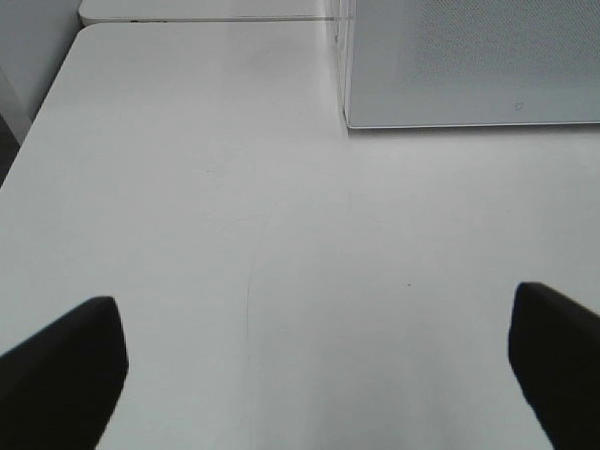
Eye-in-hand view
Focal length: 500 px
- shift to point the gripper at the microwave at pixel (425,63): Right 10.5 centimeters; up 4.4 centimeters.
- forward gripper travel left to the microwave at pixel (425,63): 38.4 centimeters.
